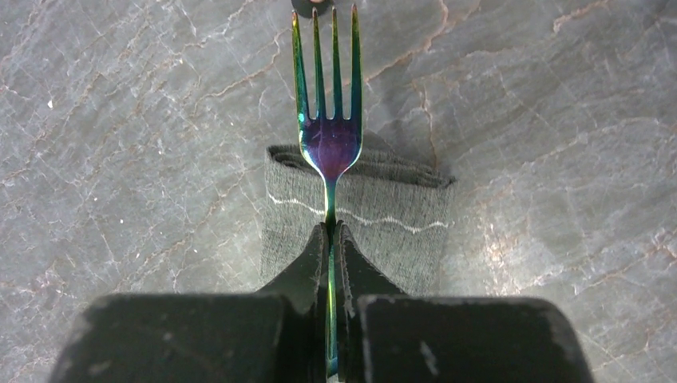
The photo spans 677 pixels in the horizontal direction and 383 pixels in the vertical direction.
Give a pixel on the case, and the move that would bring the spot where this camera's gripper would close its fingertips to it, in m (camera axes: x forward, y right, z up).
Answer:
[391, 219], offset (0.023, 0.029, 0.003)

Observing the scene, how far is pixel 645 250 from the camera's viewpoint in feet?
0.557

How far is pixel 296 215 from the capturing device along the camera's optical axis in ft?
0.606

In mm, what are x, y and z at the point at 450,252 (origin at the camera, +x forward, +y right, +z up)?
(194, 64, -34)

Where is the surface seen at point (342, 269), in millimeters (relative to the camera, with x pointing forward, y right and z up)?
(95, 2, -21)

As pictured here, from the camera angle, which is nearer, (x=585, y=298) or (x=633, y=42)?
(x=633, y=42)

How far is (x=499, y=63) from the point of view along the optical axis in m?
0.170

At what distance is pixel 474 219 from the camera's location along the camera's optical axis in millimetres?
187

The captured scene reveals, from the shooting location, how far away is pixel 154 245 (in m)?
0.245

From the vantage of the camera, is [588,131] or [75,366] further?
[588,131]

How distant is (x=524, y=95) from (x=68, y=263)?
0.337m

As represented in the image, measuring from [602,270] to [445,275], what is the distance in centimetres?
7.8

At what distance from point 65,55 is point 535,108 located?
29.4 centimetres

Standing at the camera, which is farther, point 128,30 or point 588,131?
point 128,30

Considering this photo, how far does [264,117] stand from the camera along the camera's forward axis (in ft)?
0.676

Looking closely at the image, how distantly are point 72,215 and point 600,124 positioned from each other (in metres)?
0.344

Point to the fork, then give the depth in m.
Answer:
[328,144], 0.133 m

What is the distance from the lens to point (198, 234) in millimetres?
234

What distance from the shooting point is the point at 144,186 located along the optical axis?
0.779 feet
